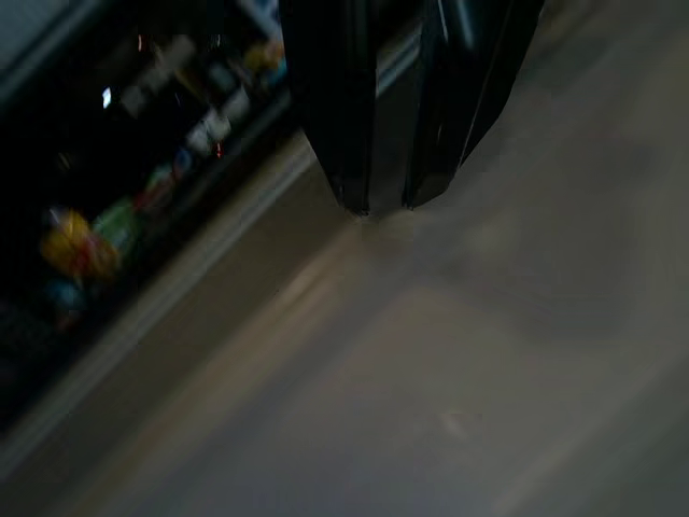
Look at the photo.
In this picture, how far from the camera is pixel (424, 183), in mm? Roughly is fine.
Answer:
86 mm.
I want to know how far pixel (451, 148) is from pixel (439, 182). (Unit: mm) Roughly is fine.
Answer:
10 mm.
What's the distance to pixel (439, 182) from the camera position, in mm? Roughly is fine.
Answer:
87 mm.
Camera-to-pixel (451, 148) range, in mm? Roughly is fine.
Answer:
78 mm.
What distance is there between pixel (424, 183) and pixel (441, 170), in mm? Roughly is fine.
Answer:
5 mm.
